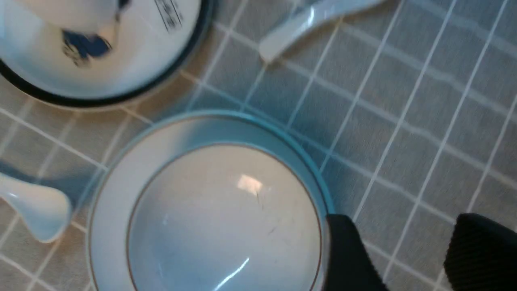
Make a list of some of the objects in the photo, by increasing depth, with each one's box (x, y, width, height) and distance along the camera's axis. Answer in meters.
- white plate: [87, 111, 247, 180]; 0.264 m
- white bowl: [127, 144, 194, 147]; 0.267 m
- white spoon: [0, 174, 72, 69]; 0.273 m
- white plate: [0, 0, 211, 107]; 0.297 m
- white spoon: [259, 0, 126, 62]; 0.302 m

